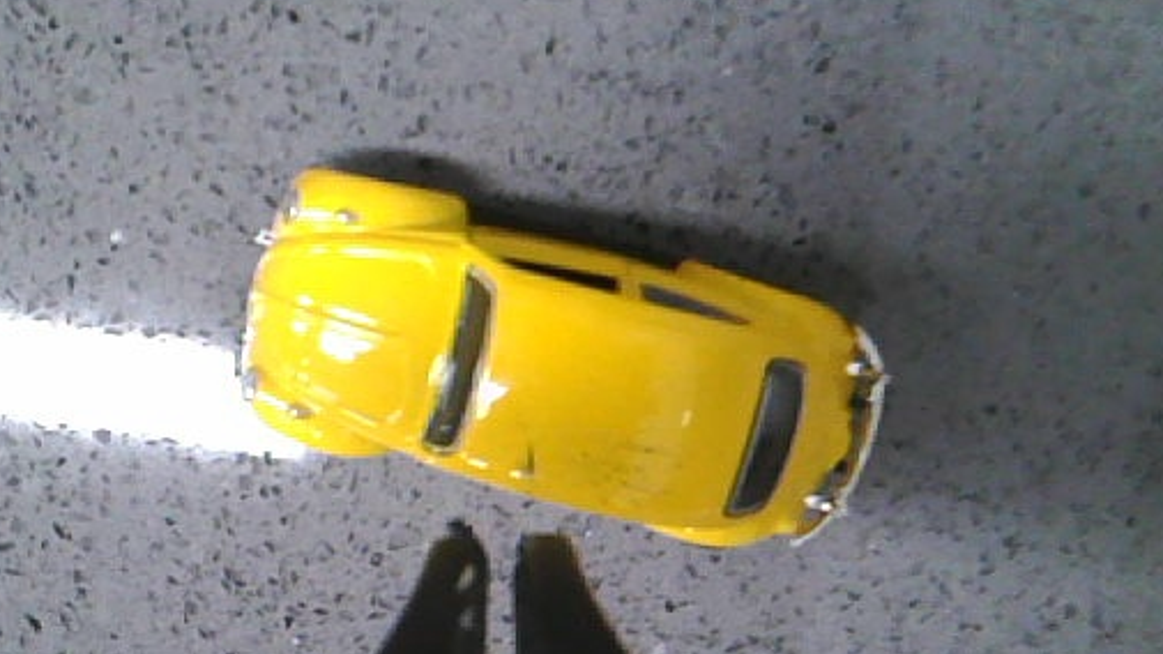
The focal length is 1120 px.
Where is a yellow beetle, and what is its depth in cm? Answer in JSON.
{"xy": [696, 404], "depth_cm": 17.2}
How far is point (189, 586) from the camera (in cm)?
21.1
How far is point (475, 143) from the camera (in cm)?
20.2
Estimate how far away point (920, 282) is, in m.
0.206
